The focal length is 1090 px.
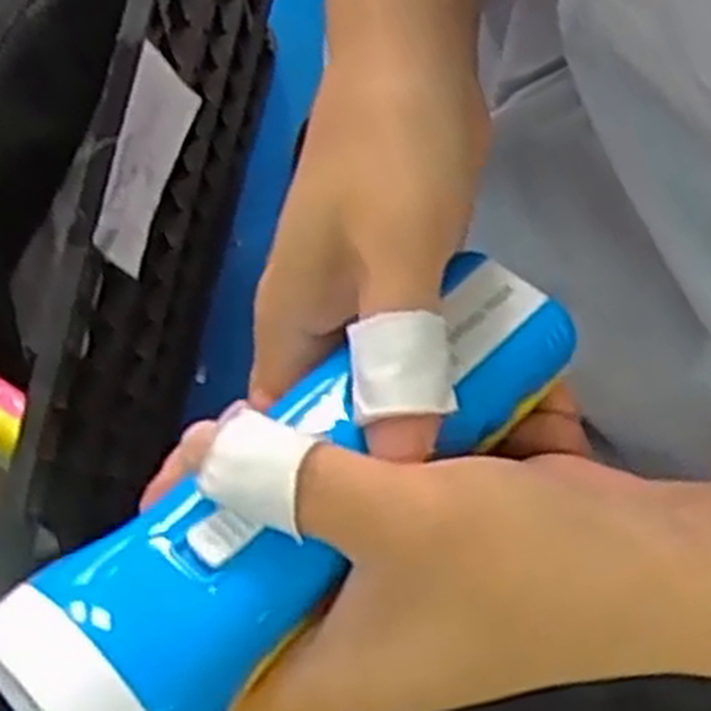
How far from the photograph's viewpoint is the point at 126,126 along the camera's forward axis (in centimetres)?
54.5

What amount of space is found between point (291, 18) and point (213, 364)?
1.134 feet

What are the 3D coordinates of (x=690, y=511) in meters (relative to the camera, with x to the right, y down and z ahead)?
(0.074, 0.035, 0.251)

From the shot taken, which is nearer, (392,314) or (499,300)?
(392,314)

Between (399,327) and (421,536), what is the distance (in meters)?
0.048

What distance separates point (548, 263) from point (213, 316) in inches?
27.80

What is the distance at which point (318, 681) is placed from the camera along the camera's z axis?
23.8 centimetres

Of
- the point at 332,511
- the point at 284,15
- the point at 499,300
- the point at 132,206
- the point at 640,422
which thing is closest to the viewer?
the point at 332,511

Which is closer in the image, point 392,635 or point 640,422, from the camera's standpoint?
point 392,635

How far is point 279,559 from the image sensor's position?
237 mm

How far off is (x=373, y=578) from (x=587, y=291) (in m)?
0.188

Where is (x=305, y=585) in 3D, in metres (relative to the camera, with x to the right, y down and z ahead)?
(-0.011, 0.050, 0.237)

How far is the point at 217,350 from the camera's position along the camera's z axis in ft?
3.531

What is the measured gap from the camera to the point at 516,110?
372 millimetres

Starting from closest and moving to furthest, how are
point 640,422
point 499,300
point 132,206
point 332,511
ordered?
1. point 332,511
2. point 499,300
3. point 640,422
4. point 132,206

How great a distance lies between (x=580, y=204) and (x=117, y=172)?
25.5 centimetres

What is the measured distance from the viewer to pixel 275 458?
228 millimetres

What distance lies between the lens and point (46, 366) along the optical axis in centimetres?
50.8

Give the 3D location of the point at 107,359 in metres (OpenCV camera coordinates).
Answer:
(-0.150, 0.002, 0.651)

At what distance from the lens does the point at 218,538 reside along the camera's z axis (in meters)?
0.236

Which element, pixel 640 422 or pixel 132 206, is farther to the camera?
pixel 132 206

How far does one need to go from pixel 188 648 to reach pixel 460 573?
5.8 centimetres

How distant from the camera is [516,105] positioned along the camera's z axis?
37.3cm
